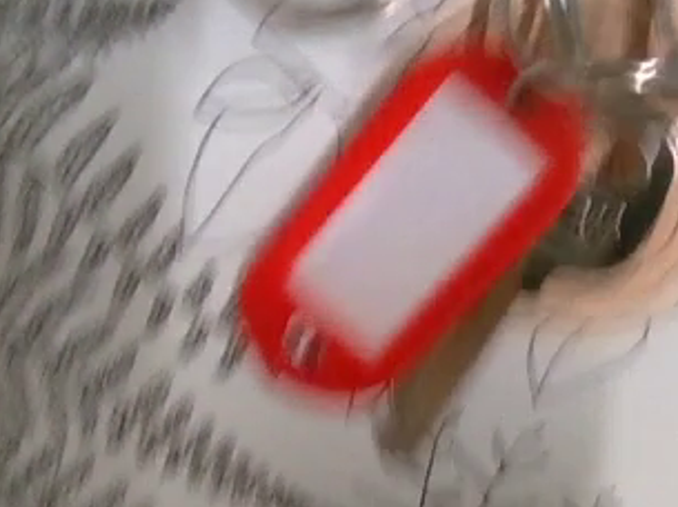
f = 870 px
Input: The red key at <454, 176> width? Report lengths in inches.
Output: 0.9
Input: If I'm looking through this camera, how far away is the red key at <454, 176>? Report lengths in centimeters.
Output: 9.4
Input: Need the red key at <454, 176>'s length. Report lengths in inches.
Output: 1.8
